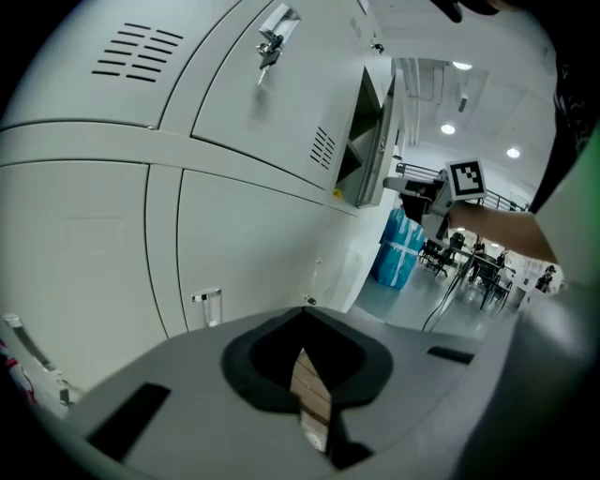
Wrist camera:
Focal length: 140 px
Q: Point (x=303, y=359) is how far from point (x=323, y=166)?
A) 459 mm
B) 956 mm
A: B
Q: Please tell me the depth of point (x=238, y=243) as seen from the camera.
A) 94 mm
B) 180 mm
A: B
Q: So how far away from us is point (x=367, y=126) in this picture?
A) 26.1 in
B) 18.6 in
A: B
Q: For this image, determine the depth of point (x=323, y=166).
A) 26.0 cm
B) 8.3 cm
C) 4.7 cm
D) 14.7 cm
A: A
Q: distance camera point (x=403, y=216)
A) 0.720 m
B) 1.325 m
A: B
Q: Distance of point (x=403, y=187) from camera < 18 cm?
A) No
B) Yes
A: A
